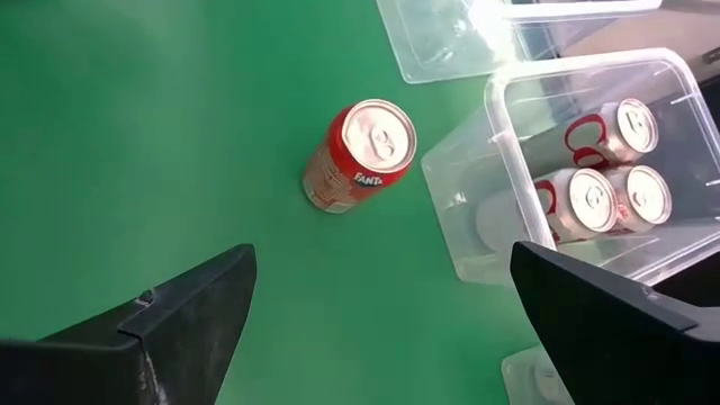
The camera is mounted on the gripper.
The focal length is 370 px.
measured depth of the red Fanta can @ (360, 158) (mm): 249
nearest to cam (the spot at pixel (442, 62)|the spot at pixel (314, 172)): spot at pixel (314, 172)
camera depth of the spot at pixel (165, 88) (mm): 332
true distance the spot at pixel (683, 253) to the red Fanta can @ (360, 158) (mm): 279
